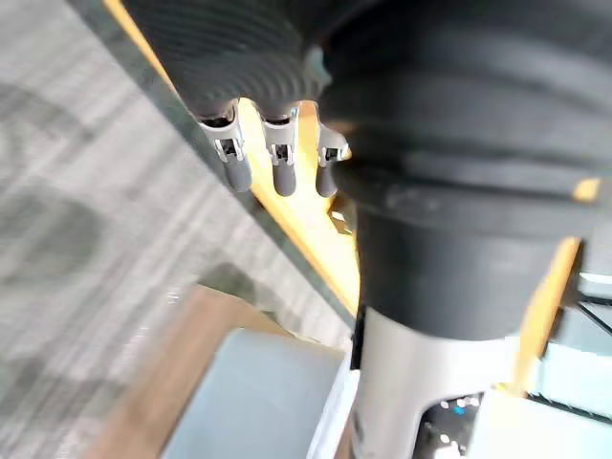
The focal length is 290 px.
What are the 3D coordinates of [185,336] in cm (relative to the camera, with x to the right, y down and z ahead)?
(-28.6, 21.6, 63.9)

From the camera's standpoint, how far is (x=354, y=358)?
82mm

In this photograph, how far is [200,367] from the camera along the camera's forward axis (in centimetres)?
58.2

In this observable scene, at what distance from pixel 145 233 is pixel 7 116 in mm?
276

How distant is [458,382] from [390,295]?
0.02 meters

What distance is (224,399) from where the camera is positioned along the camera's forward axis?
0.52 metres

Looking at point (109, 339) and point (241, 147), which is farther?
point (109, 339)

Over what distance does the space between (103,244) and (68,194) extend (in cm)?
10.4

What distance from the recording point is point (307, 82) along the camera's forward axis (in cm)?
8.5

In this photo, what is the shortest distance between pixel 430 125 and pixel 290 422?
0.49m

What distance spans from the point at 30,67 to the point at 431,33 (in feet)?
2.17

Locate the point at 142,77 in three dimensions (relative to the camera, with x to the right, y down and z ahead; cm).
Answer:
(-34.2, -31.9, 57.6)

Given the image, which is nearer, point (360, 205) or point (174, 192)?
point (360, 205)

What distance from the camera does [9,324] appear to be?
458 millimetres

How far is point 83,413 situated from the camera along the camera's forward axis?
0.55 m

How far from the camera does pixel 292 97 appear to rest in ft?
0.32

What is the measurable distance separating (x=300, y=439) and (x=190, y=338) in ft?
1.11

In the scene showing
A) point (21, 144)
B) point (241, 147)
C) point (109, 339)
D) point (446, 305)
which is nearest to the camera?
point (446, 305)

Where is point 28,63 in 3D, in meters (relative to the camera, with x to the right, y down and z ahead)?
(-0.450, -0.274, 0.445)

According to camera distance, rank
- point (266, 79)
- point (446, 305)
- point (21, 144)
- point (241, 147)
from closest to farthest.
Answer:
1. point (446, 305)
2. point (266, 79)
3. point (241, 147)
4. point (21, 144)

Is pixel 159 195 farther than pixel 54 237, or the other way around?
pixel 159 195

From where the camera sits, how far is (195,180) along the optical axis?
68.6 centimetres

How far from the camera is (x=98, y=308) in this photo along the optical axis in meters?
0.56
